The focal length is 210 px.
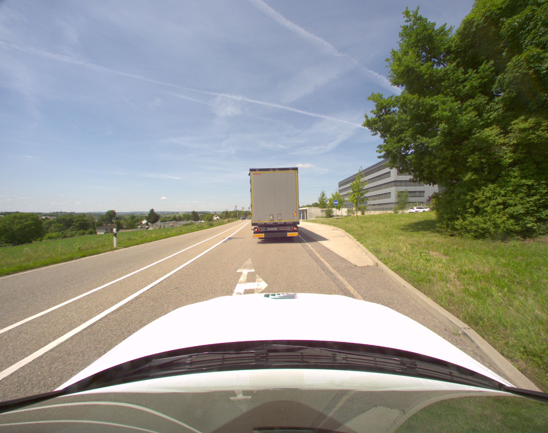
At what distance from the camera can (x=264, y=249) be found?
904cm

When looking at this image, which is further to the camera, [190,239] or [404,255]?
[190,239]

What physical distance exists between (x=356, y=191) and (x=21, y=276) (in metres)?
27.0

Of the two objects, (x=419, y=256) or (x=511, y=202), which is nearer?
(x=419, y=256)

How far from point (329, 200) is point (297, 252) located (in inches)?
1108

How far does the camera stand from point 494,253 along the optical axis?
18.8ft

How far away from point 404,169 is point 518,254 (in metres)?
8.23

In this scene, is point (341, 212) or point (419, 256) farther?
point (341, 212)

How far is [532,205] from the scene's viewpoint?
712 cm

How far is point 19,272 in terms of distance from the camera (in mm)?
6643

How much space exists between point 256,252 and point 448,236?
8103 millimetres

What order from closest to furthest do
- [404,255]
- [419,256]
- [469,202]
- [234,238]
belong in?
[419,256]
[404,255]
[469,202]
[234,238]

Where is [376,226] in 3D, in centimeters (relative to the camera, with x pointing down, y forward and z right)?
(82, 1446, 697)

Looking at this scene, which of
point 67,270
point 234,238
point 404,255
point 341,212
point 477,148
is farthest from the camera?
point 341,212

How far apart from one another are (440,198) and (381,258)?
20.8 feet

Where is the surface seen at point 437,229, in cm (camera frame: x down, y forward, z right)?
(64, 968, 755)

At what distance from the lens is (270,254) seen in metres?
8.04

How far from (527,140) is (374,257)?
6.34 m

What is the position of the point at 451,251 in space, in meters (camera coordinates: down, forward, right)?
(1.09, 6.34, 5.36)

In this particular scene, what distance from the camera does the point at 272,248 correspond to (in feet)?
31.0

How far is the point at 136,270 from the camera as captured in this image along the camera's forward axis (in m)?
6.21

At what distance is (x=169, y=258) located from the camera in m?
7.97

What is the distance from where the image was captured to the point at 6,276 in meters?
6.26
